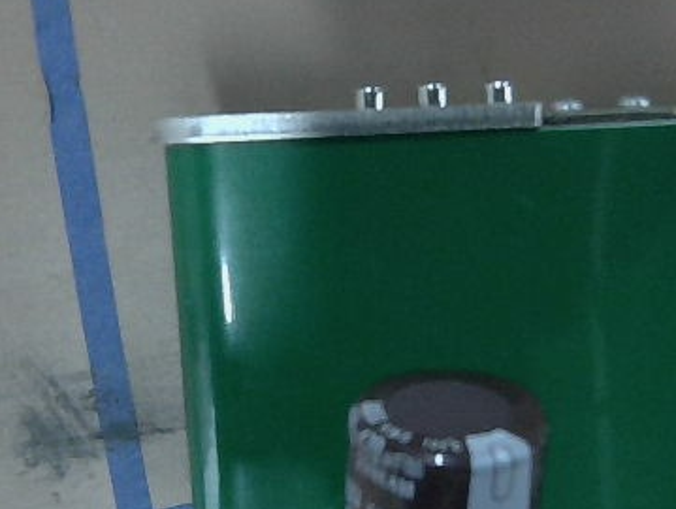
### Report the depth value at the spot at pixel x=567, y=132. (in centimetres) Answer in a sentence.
Looking through the camera, the spot at pixel x=567, y=132 is about 19.0 centimeters away.

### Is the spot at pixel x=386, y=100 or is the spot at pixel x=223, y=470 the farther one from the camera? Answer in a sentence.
Of the spot at pixel x=386, y=100 and the spot at pixel x=223, y=470, the one with the larger depth is the spot at pixel x=386, y=100.

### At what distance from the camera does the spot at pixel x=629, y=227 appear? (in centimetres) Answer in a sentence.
Measured from the camera, the spot at pixel x=629, y=227 is 19.4 centimeters away.

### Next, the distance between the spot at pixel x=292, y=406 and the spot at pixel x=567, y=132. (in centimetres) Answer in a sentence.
Between the spot at pixel x=292, y=406 and the spot at pixel x=567, y=132, the distance is 8.5 centimeters.

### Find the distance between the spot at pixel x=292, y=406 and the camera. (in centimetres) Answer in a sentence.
Along the camera's viewing axis, the spot at pixel x=292, y=406 is 19.0 centimeters out.

